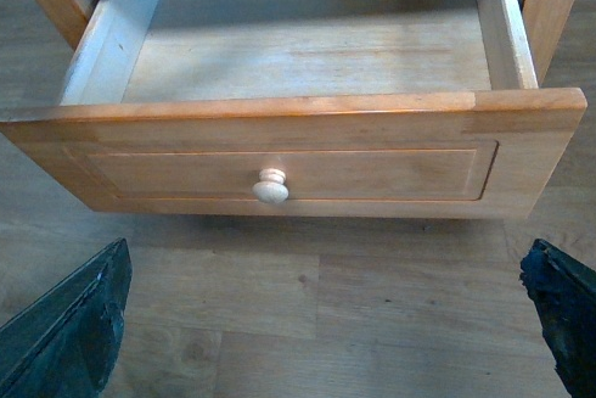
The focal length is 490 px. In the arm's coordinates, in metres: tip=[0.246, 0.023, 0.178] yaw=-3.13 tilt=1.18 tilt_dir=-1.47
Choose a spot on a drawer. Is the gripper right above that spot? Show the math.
Drawer: pixel (303, 45)
Where the gripper would land: below the picture
Error right in the picture ≈ -0.033 m
Error up in the picture ≈ 0.301 m
Picture right, in the arm's axes = (cos(yaw), sin(yaw)) = (cos(-3.13), sin(-3.13)) = (-1.000, -0.012)
Picture up, in the arm's axes = (-sin(yaw), cos(yaw)) = (0.012, -1.000)
Move = error right × picture right + error up × picture up = -0.033 × (-1.000, -0.012) + 0.301 × (0.012, -1.000) = (0.037, -0.301) m
Goal = tip + move = (0.246, 0.023) + (0.037, -0.301) = (0.283, -0.278) m
Distance to move = √(0.037² + (-0.301)²) = 0.303 m
Lined up (within 0.02 m)? 0.303 ≥ 0.02, so no
